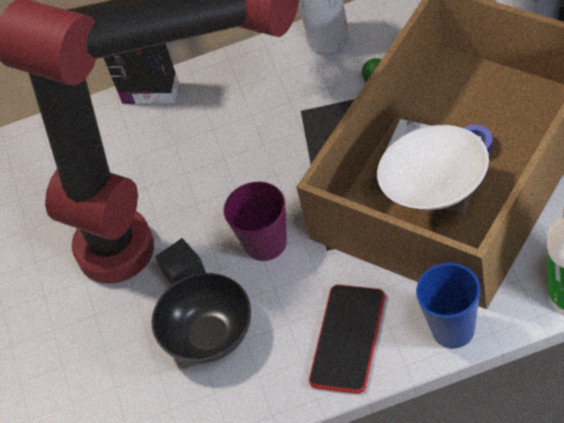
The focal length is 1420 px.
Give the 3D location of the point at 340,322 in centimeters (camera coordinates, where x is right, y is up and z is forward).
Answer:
(7.5, -14.1, 180.4)

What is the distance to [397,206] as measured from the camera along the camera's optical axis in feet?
6.23

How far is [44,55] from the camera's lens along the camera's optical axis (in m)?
1.61

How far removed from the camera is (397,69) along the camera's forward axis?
1933 millimetres

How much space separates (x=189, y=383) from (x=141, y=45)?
1.422ft

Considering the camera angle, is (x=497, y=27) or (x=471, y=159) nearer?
(x=471, y=159)

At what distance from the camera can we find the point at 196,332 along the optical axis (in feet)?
6.03

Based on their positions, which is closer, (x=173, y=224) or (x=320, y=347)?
(x=320, y=347)

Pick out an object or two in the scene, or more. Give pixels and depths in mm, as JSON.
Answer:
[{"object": "cup", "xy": [449, 299], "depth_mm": 1772}]

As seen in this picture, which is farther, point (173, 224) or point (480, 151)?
point (173, 224)

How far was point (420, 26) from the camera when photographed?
1.95 m

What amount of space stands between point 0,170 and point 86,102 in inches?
15.78

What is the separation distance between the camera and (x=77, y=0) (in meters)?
3.46

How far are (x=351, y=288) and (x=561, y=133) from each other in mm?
334

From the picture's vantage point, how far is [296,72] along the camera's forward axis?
207.1cm

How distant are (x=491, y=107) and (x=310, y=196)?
0.33 meters

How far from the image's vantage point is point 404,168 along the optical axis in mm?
1838

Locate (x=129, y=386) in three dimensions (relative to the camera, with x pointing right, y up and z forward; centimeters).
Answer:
(-19.5, -22.3, 181.2)
